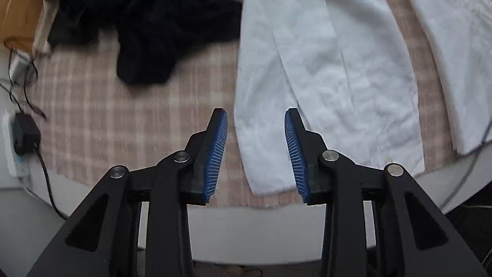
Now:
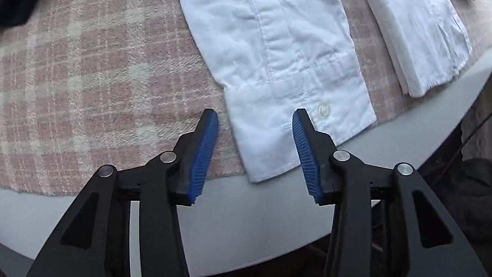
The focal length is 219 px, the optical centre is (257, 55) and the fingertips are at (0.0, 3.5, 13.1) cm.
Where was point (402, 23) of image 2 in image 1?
[462, 91]
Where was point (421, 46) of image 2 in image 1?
[476, 108]
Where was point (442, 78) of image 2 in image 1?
[491, 135]
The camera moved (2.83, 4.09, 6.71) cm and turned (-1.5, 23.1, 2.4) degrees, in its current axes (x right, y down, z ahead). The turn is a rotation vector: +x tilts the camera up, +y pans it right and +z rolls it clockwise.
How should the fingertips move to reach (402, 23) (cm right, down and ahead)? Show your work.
Match in image 1: (462, 91)
Lens distortion: too large to triangulate
Depth ≈ 18.1 cm
Right of the camera ≈ 14.4 cm
Down from the camera ≈ -3.2 cm
From the fingertips = (right, down, depth) − fingertips = (14.4, -3.2, 18.1) − (0.0, 3.5, 13.1) = (14.4, -6.7, 5.0) cm
Between the fingers? no
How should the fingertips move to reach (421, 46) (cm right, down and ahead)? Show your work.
Match in image 1: (476, 108)
Lens distortion: too large to triangulate
Depth ≈ 18.4 cm
Right of the camera ≈ 17.4 cm
Down from the camera ≈ -1.0 cm
From the fingertips = (right, down, depth) − fingertips = (17.4, -1.0, 18.4) − (0.0, 3.5, 13.1) = (17.4, -4.5, 5.3) cm
Between the fingers? no
